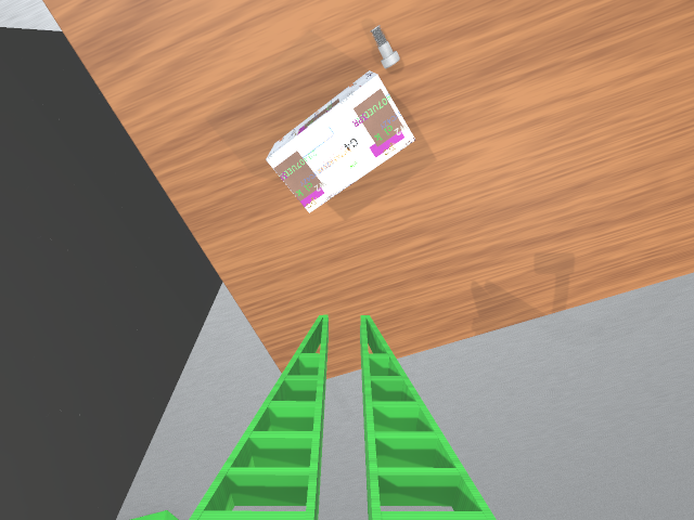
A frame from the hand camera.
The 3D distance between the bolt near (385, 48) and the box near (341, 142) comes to 4.4 inches.
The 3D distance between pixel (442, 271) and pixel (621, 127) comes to 10.9 inches.
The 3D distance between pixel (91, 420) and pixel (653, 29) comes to 35.4 inches.
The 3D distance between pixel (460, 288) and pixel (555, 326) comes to 48.3 inches.
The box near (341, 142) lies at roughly 14.2 inches from the camera.
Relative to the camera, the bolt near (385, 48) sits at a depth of 14.8 inches.
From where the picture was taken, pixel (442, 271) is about 21.0 inches away.
